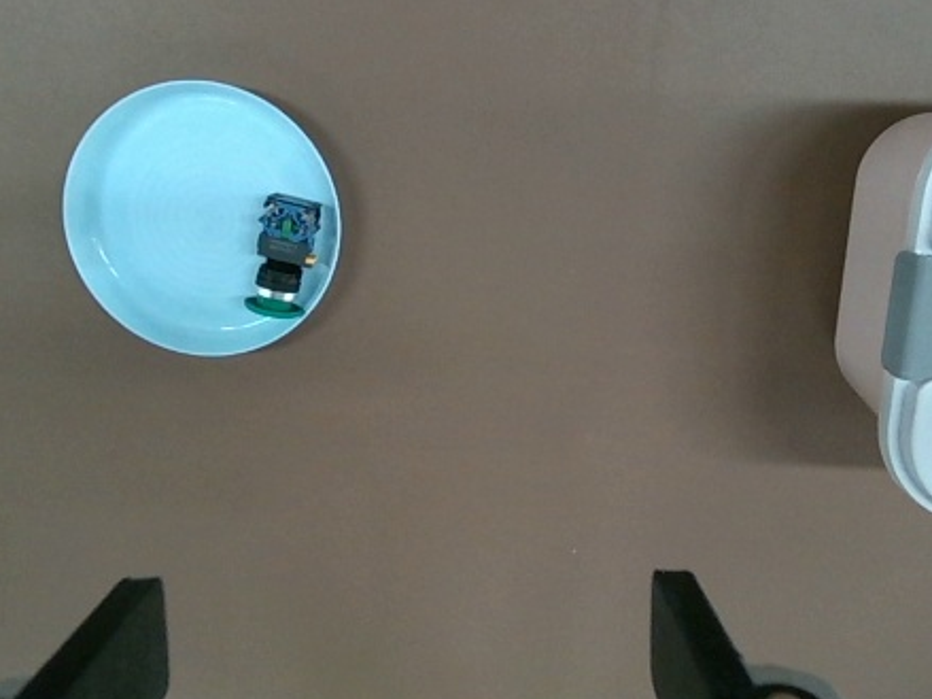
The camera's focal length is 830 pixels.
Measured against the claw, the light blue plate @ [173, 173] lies left.
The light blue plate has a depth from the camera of 21.6 in.
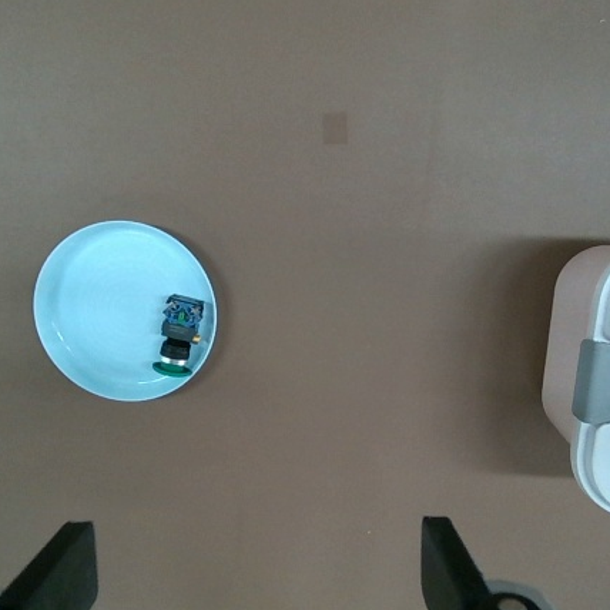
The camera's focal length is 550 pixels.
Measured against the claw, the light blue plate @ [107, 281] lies left.
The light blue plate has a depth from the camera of 22.1 in.
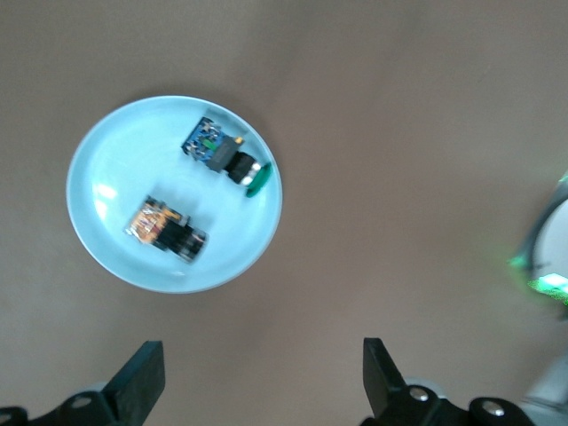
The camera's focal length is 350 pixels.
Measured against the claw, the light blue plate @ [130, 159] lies left.
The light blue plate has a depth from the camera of 11.9 in.
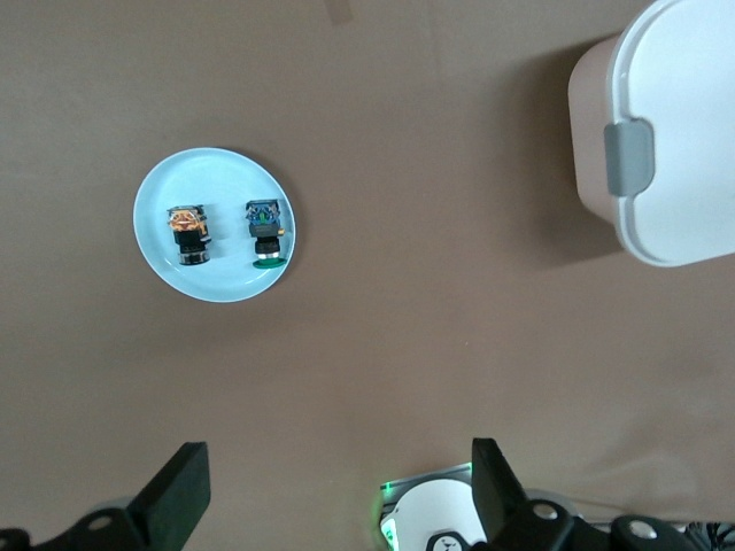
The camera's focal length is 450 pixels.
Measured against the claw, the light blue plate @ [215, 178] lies left.
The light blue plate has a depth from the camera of 20.2 in.
